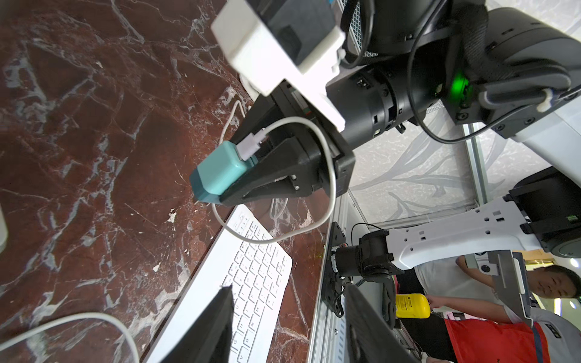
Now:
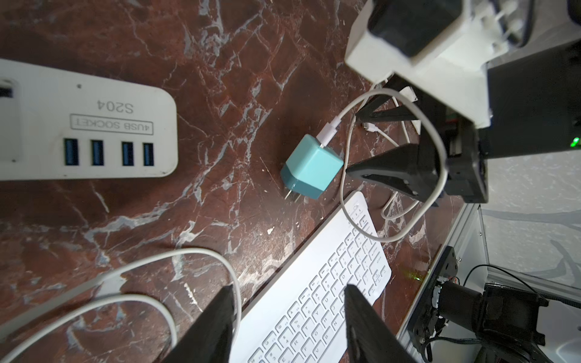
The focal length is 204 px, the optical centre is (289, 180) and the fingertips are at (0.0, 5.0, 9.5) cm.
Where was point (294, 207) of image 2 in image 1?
[179, 237]
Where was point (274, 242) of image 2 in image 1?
[164, 276]
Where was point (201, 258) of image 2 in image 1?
[72, 326]
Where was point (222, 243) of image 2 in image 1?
[97, 301]
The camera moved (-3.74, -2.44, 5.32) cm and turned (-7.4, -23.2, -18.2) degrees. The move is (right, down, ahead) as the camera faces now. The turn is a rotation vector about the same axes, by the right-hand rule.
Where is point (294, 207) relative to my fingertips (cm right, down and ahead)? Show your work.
In image 1: (179, 237)
Lens distortion: small
Corrected for the turn = (179, 237) rotated by (7.4, 23.2, 18.2) degrees = (264, 185)
Shift in x = 264 - 294 = -30 px
Pixels from centre = 264 - 289 = -25 px
Depth = (focal length * move right - pixels from centre * move ahead) / shift = (204 * (-3.74) - (-25) * 5.32) / (-30) = (-762.96 - (-133)) / (-30) = -629.96 / (-30) = 21.0 cm
Right of the camera ~ 0.6 cm
Down from the camera ~ 2.6 cm
Offset = (right, down, depth) - fingertips = (0.6, 2.6, 21.0) - (0.0, 5.0, 9.5) = (0.6, -2.4, 11.5) cm
Between the fingers? no
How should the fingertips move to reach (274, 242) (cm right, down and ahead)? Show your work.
In image 1: (164, 276)
Lens distortion: small
Corrected for the turn = (164, 276) rotated by (7.4, 23.2, 18.2) degrees = (246, 210)
Shift in y = 210 - 242 = -32 px
Pixels from centre = 210 - 180 = 30 px
Depth = (focal length * move down - pixels from centre * move ahead) / shift = (204 * (-2.44) - 30 * 5.32) / (-32) = (-497.76 - 159.6) / (-32) = -657.36 / (-32) = 20.5 cm
Right of the camera ~ -1.5 cm
Down from the camera ~ 5.8 cm
Offset = (right, down, depth) - fingertips = (-1.5, 5.8, 20.5) - (0.0, 5.0, 9.5) = (-1.5, 0.8, 11.0) cm
Between the fingers? no
